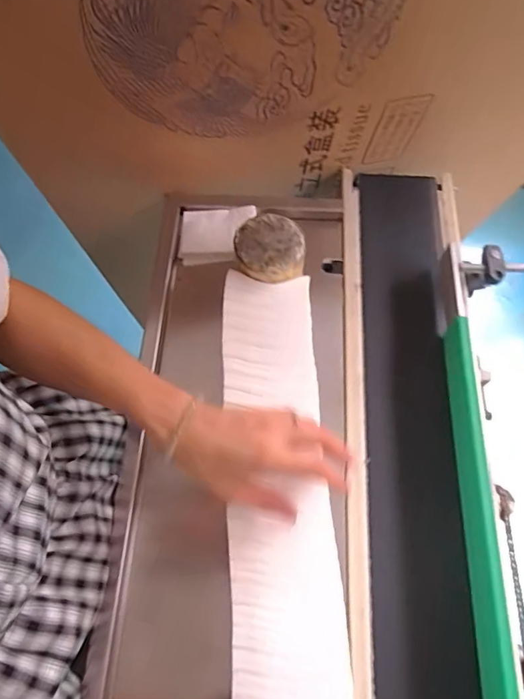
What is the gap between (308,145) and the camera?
0.612 metres

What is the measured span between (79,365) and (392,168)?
547 millimetres

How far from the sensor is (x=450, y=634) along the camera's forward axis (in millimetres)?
484

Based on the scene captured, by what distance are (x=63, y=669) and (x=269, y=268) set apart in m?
0.403

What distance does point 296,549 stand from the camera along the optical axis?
43.9 cm

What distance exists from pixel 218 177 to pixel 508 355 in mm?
1466

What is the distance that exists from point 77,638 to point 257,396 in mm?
257

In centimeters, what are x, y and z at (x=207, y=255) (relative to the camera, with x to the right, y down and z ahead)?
(-7.2, -12.9, 62.6)

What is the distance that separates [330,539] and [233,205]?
43.9cm

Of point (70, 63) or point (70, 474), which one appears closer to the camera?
point (70, 474)

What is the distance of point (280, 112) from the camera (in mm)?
536

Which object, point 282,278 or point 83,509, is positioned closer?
point 83,509

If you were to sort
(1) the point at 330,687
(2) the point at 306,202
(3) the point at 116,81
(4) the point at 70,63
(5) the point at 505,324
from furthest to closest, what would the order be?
(5) the point at 505,324, (2) the point at 306,202, (4) the point at 70,63, (3) the point at 116,81, (1) the point at 330,687

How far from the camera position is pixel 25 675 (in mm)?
373

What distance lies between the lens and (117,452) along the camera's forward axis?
54.4 centimetres

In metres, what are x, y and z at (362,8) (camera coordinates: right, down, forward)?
(0.093, -0.318, 0.415)

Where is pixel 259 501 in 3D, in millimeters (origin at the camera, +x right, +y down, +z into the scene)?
(-1, 131, 416)

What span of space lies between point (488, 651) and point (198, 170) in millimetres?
630

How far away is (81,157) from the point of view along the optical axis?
59.8cm

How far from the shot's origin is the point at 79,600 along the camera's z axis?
1.399ft

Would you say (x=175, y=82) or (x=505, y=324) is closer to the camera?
(x=175, y=82)

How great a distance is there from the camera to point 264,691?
0.401m

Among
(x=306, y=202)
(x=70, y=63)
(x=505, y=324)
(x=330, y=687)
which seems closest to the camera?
(x=330, y=687)
